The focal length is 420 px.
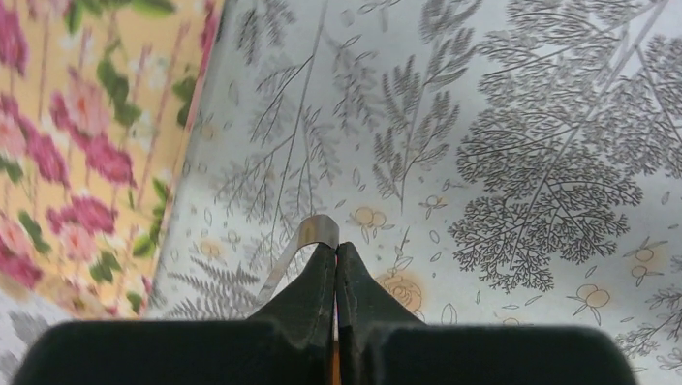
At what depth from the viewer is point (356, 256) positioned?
0.126 meters

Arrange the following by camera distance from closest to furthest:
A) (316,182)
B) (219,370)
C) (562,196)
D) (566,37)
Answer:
(219,370), (566,37), (562,196), (316,182)

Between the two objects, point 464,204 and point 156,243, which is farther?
point 156,243

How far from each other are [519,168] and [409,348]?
6.86 inches

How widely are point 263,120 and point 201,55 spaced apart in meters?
0.043

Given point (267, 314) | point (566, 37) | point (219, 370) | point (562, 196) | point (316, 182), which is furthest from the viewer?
point (316, 182)

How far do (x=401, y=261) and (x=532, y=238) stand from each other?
2.61 inches

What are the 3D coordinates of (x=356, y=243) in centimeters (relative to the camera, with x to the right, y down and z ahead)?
(0.8, 2.8, 22.9)

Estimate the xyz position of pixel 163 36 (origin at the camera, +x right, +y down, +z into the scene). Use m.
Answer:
(-0.089, -0.078, 0.209)

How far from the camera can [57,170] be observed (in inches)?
10.54

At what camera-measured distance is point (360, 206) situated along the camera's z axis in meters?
0.219

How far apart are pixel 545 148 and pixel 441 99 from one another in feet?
0.164

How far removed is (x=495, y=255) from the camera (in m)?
0.208

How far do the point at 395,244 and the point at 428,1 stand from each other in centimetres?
11.7

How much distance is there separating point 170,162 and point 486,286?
18.8 centimetres

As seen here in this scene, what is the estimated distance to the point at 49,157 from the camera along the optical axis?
0.265 m

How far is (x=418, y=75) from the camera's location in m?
0.185

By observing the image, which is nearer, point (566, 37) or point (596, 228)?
point (566, 37)

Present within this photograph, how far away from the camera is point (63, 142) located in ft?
0.841

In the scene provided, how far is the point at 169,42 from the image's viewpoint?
0.210 meters

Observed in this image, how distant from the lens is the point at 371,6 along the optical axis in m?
0.179

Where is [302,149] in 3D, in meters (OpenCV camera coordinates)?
(-0.020, -0.022, 0.216)

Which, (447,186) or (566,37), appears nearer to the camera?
(566,37)
